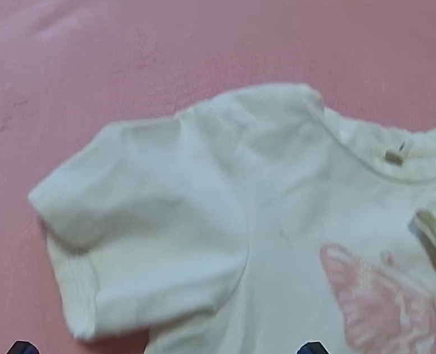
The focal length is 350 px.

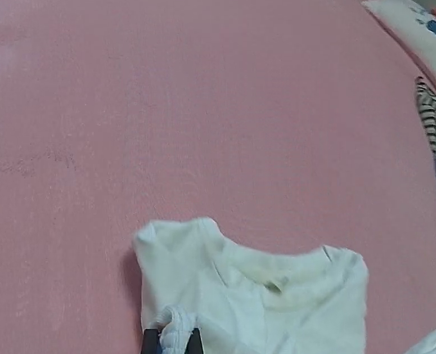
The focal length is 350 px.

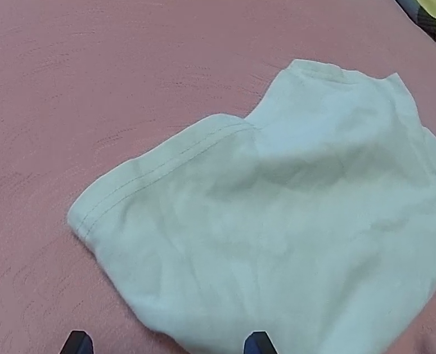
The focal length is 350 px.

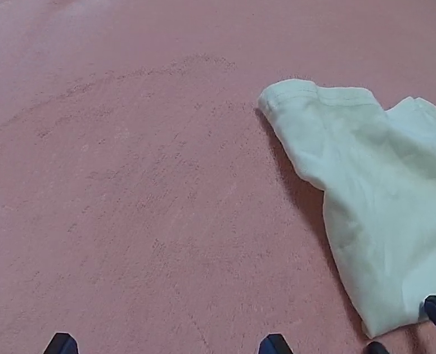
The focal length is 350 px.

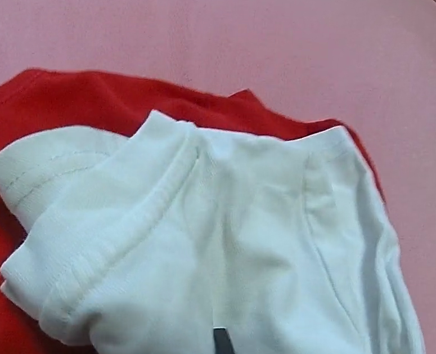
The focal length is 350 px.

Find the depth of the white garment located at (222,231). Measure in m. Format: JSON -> {"estimate_m": 0.133}
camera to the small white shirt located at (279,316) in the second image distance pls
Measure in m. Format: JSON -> {"estimate_m": 0.248}
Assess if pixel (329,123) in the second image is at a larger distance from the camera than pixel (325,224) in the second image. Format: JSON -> {"estimate": true}
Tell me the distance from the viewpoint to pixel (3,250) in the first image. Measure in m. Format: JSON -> {"estimate_m": 0.181}
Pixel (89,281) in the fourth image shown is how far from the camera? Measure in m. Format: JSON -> {"estimate_m": 0.131}
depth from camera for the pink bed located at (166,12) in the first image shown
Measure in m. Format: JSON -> {"estimate_m": 0.322}
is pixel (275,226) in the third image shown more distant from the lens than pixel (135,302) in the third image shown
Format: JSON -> {"estimate": true}
